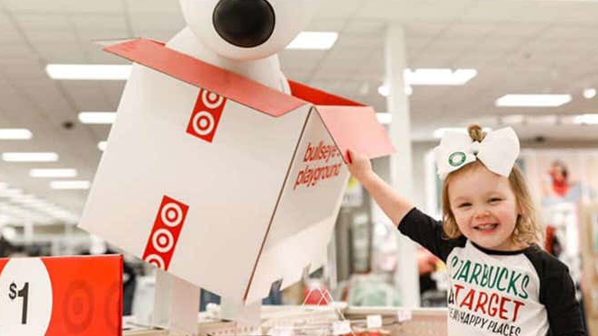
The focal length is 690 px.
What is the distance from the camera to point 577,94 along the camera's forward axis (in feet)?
31.3

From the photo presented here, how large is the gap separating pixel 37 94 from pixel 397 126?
4929 millimetres

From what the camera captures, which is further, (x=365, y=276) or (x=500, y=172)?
(x=365, y=276)

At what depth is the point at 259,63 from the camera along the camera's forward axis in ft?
5.70

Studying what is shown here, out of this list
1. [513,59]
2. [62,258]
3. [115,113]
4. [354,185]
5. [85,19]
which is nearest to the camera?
[62,258]

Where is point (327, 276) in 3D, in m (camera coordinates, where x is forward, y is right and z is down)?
(9.66, 0.40, 1.52)

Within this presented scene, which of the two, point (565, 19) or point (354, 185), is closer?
point (565, 19)

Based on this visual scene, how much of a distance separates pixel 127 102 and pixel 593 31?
6.09 meters

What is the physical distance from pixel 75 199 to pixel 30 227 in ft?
18.8

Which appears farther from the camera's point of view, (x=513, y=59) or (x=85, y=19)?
(x=513, y=59)

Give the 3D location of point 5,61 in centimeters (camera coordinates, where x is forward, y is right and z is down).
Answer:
(734, -304, -110)

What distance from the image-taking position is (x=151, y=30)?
642cm

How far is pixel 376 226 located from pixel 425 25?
214 inches

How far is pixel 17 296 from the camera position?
59.9 inches

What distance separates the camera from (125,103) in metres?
1.69

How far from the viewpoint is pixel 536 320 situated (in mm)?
1607

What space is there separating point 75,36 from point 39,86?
7.00 feet

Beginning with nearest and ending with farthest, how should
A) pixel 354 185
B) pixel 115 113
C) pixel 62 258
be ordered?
pixel 62 258 < pixel 115 113 < pixel 354 185

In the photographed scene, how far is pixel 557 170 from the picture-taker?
484 inches

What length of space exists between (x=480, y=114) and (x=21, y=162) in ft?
29.9

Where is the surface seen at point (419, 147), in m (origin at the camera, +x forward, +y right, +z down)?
(13.35, 2.32, -0.40)

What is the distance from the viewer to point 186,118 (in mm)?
1636

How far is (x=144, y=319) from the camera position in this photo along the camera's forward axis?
2.73 metres
